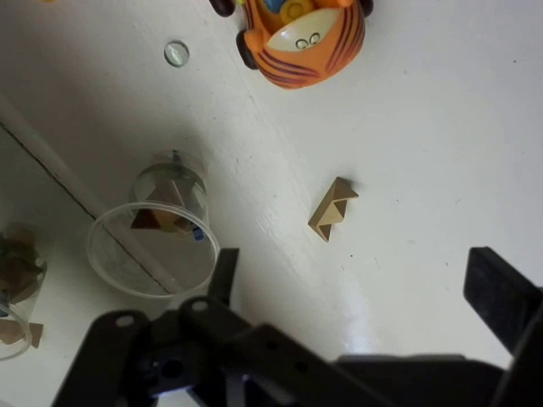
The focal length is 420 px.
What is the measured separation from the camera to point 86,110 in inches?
13.79

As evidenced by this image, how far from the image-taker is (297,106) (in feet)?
1.149

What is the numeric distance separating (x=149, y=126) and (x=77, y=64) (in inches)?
2.76

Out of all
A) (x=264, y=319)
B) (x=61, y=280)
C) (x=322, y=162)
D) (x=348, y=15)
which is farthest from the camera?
(x=264, y=319)

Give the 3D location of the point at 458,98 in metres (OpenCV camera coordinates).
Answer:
(0.154, -0.087, 0.347)

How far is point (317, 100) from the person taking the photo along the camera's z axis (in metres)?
0.347

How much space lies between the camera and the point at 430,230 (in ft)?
1.432

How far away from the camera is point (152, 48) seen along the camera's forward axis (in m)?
0.321

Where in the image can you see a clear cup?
(164, 210)

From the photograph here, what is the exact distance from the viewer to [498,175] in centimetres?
39.5

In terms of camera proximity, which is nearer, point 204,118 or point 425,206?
point 204,118

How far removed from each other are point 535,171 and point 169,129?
33.6 cm

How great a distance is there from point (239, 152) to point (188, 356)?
27.8 centimetres

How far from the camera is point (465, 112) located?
354mm

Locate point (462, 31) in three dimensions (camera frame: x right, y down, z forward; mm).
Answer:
(143, -129, 314)

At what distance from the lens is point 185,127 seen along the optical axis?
0.361m

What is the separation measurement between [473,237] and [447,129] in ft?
0.467

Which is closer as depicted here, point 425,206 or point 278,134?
point 278,134
